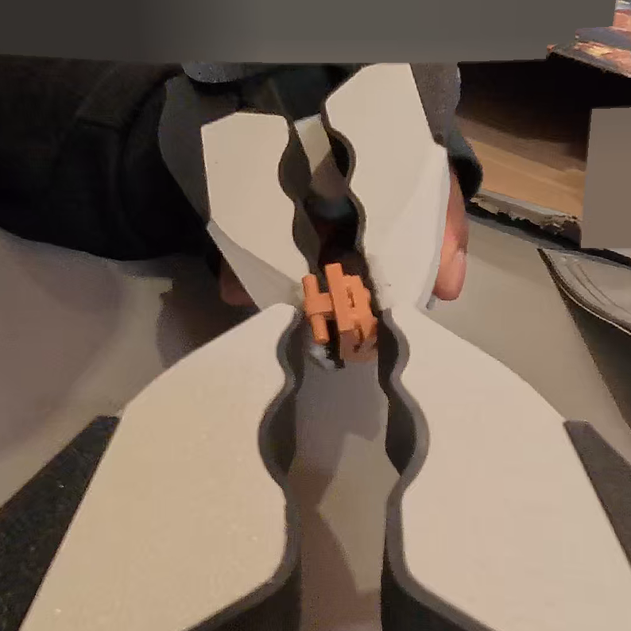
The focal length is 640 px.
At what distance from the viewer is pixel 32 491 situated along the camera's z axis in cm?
8.2

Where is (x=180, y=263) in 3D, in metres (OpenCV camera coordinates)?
(-0.068, -0.026, 0.336)

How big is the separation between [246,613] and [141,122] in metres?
0.28

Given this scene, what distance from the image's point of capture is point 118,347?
0.29 metres

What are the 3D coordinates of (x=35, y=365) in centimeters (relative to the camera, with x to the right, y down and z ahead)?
(-11.6, 2.1, 27.3)

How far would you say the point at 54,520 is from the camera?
77 millimetres

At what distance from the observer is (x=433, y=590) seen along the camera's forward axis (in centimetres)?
6.8

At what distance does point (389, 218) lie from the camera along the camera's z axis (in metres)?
0.16

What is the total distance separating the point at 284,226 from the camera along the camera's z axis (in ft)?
0.54

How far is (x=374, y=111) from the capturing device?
0.593 ft

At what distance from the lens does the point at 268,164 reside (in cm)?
18.1

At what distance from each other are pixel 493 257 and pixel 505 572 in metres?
0.32

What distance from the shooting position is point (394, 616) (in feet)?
0.24

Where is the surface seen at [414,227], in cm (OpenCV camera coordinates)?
(2.5, -2.1, 15.6)
